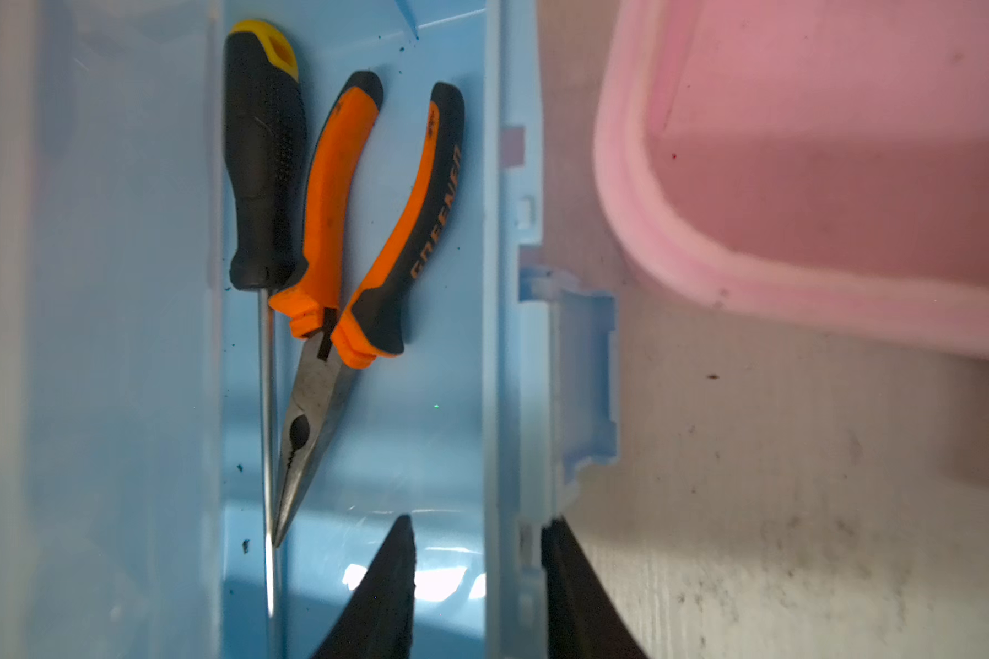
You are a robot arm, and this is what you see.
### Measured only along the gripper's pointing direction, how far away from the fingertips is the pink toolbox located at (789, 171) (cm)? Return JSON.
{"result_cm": 5.5}

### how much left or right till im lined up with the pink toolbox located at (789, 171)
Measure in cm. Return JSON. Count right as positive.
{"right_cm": 9.5}

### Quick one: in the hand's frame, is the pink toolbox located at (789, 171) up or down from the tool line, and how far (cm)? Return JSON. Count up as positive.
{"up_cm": 7.8}

